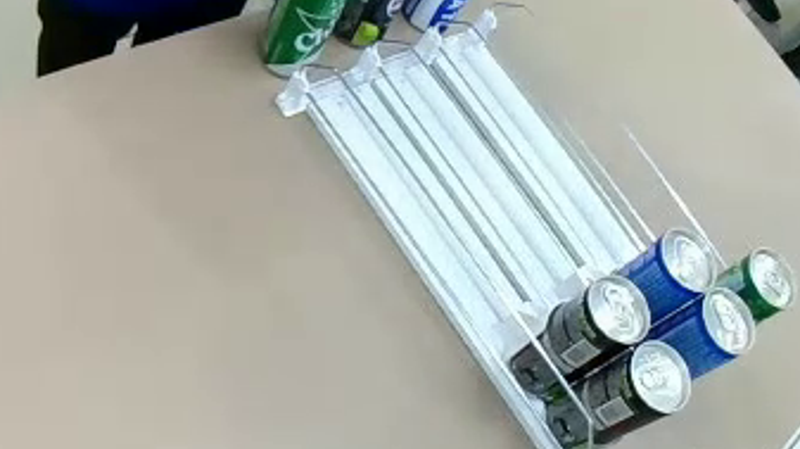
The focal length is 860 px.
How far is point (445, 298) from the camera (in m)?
0.667
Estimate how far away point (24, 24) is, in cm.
166.1
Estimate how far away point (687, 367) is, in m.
0.609
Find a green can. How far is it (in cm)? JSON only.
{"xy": [765, 279], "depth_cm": 62.3}
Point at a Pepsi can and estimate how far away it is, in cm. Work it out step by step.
Pixel: (675, 267)
Edge pixels: (652, 243), (691, 303)
Span in pixels = √((691 - 652)² + (303 - 243)²) = 72 px
Actual span ≈ 5.2 cm
Depth = focal length × actual span / span in pixels = 860 × 5.2 / 72 = 62.1 cm
